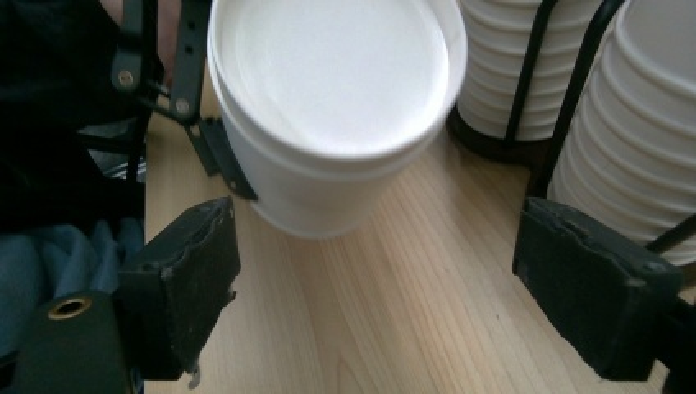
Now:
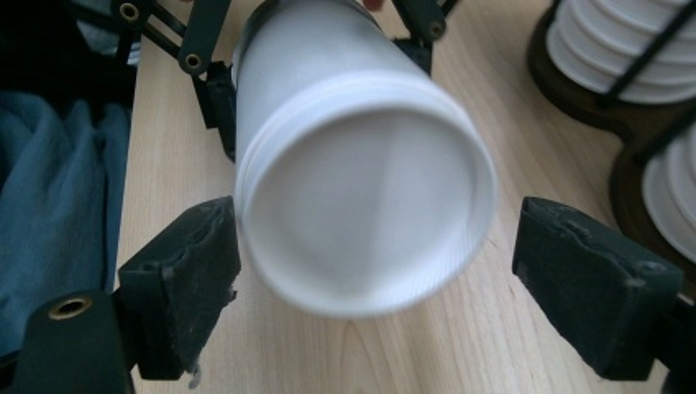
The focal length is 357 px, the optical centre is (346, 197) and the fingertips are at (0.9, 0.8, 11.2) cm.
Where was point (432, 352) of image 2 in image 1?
[410, 371]
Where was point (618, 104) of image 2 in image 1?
[517, 143]
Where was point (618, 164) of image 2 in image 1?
[529, 189]
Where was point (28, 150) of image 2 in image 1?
[68, 269]
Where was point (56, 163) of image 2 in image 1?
[89, 276]
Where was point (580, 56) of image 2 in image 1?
[480, 117]
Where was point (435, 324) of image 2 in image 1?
[409, 347]
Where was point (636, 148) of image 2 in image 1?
[537, 175]
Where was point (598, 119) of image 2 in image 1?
[507, 157]
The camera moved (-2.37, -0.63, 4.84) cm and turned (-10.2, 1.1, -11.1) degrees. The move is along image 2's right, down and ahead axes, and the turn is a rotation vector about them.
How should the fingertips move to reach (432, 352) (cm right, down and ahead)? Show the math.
Match in image 1: (410, 371)
Lens distortion: small
Without the rotation = (410, 371) rotated by (10.2, -1.1, 11.1) degrees = (373, 305)
Parallax in x = 373 − 432 = -59 px
Pixels from centre = 373 − 346 = 27 px
Depth = (focal length × move right − pixels from centre × move ahead) / parallax = (357 × (-2.37) − 27 × 4.84) / (-59) = (-846.09 − 130.68) / (-59) = -976.77 / (-59) = 16.6 cm
Right of the camera = (x − centre x) × depth / focal length = (432 − 346) × 16.6 / 357 = 4.0 cm
Down from the camera = (y − centre y) × depth / focal length = (352 − 197) × 16.6 / 357 = 7.2 cm
From the fingertips = (right, down, depth) − fingertips = (4.0, 7.2, 16.6) − (0.9, 0.8, 11.2) = (3.1, 6.4, 5.4) cm
Between the fingers? no
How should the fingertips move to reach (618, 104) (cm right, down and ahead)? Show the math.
Match in image 1: (517, 143)
Lens distortion: small
Without the rotation = (517, 143) rotated by (10.2, -1.1, 11.1) degrees = (528, 112)
Parallax in x = 528 − 618 = -90 px
Pixels from centre = 528 − 346 = 182 px
Depth = (focal length × move right − pixels from centre × move ahead) / parallax = (357 × (-2.37) − 182 × 4.84) / (-90) = (-846.09 − 880.88) / (-90) = -1726.97 / (-90) = 19.2 cm
Right of the camera ≈ 14.8 cm
Down from the camera ≈ -5.1 cm
From the fingertips = (right, down, depth) − fingertips = (14.8, -5.1, 19.2) − (0.9, 0.8, 11.2) = (13.9, -5.9, 8.0) cm
Between the fingers? no
